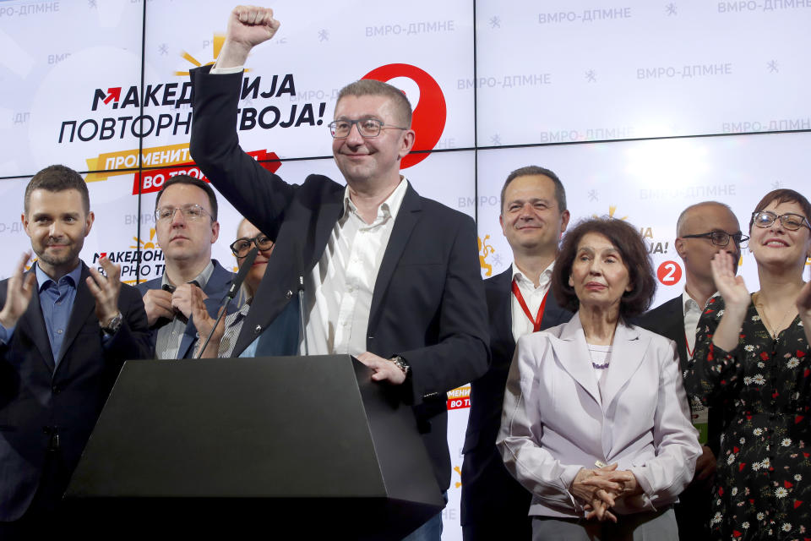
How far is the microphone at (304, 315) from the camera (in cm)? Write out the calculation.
Opposite edges: (300, 275), (305, 355)
True size across the view ≈ 20.1 cm
Apparent size = √((305 - 300)² + (355 - 275)²) = 80 px
Focal length ≈ 810 px
Depth = focal length · true size / apparent size = 810 · 20.1 / 80 = 203.5 cm
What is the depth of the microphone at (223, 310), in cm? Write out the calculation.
Opposite edges: (255, 246), (199, 358)
True size across the view ≈ 28.1 cm
Apparent size = √((255 - 199)² + (358 - 246)²) = 125 px
Depth = focal length · true size / apparent size = 810 · 28.1 / 125 = 182.1 cm
